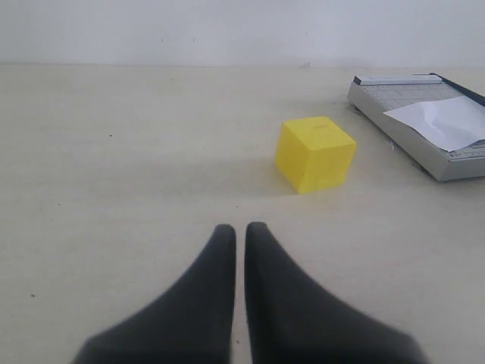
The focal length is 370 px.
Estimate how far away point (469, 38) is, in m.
0.764
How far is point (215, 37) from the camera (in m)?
0.646
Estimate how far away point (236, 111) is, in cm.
53.4
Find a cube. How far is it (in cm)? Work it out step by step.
Position in the image: (314, 154)
Opposite edges: (274, 159), (356, 148)
Apparent size = √((356 - 274)² + (159 - 148)²) = 83 px
True size ≈ 9.1 cm
Depth = focal length × true size / apparent size = 370 × 9.1 / 83 = 40.6 cm
